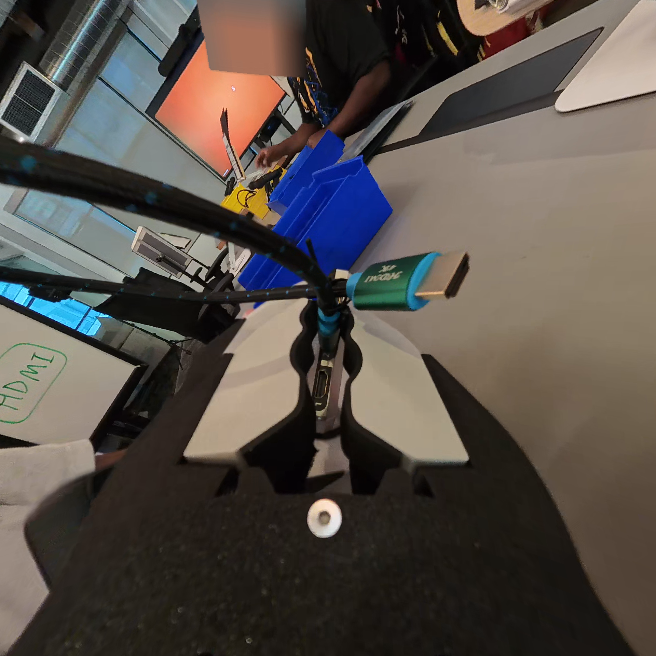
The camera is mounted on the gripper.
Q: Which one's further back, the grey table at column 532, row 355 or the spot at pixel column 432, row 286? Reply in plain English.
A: The grey table at column 532, row 355 is deeper.
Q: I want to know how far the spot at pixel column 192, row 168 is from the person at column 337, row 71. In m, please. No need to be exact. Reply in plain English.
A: Roughly 4.22m.
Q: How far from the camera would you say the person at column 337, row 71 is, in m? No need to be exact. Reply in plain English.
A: Approximately 1.05m.
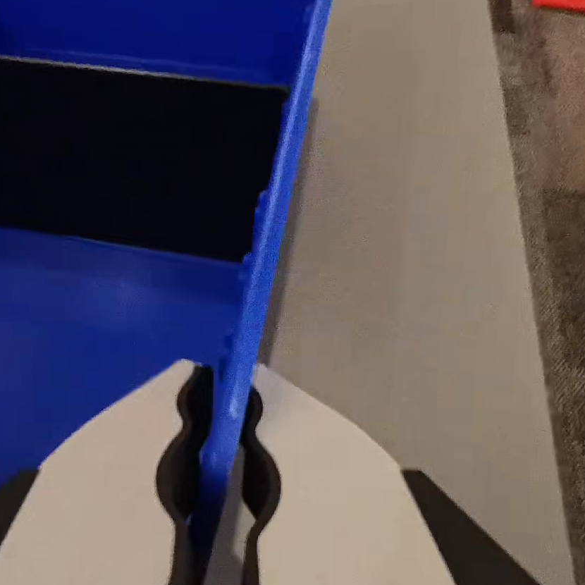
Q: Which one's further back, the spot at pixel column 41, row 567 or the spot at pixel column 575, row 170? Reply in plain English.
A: The spot at pixel column 575, row 170 is deeper.
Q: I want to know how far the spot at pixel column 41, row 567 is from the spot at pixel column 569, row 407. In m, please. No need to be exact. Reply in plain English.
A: Roughly 1.08m.
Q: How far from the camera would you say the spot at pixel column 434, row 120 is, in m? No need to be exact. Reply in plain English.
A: Approximately 0.33m.
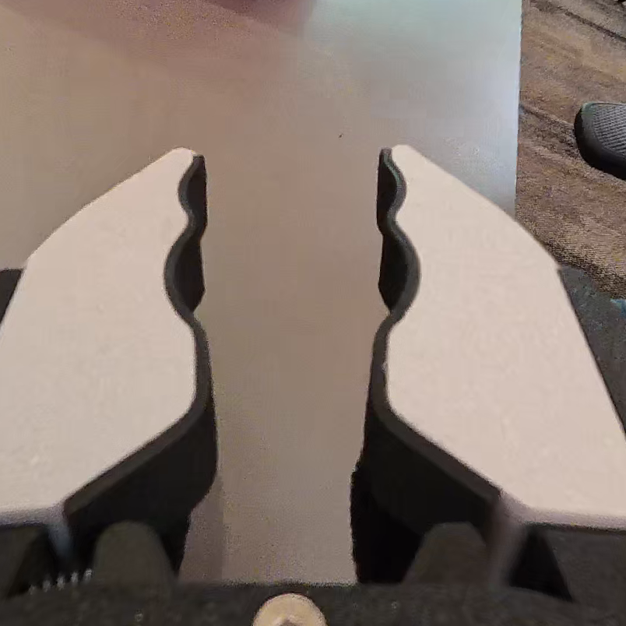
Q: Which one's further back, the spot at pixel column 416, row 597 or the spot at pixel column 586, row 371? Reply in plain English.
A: The spot at pixel column 586, row 371 is deeper.
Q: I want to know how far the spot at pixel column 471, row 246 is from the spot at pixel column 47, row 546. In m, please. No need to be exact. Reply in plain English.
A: Roughly 0.07m.
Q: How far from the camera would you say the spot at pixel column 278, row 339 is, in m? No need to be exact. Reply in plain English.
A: Approximately 0.23m.
